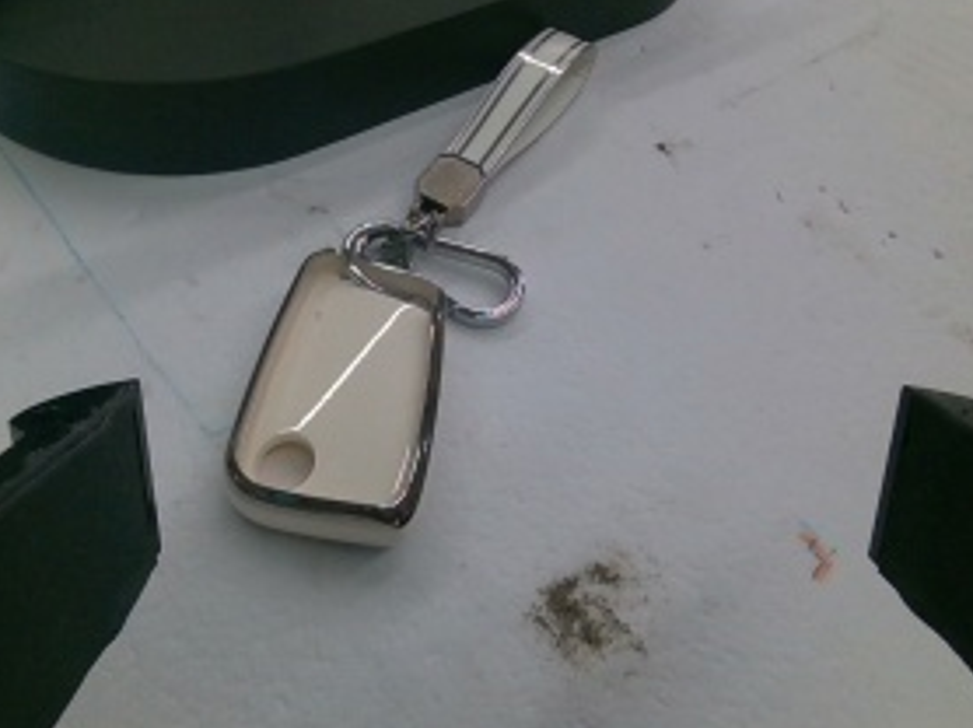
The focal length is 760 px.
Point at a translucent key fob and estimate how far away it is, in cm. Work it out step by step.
Position in the image: (330, 435)
Endpoints: (255, 373), (432, 429)
Size in the image = sqrt((432 - 255)^2 + (429 - 373)^2) = 186 px
True size: about 3.9 cm
Distance from the camera = focal length * true size / size in the image = 760 * 3.9 / 186 = 15.9 cm
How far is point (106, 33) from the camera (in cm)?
24.8
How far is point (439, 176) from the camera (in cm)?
21.2
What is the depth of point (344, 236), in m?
0.208
